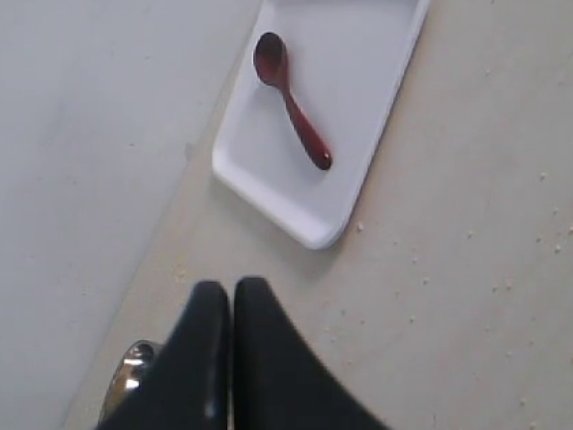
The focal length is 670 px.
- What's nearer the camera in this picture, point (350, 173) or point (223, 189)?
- point (350, 173)
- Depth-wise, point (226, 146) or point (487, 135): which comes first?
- point (487, 135)
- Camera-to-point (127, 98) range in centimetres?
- approximately 66.8 cm
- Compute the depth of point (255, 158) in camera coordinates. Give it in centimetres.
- approximately 57.4 cm
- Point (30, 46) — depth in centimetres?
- approximately 60.9 cm
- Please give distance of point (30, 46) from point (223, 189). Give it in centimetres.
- approximately 22.9 cm
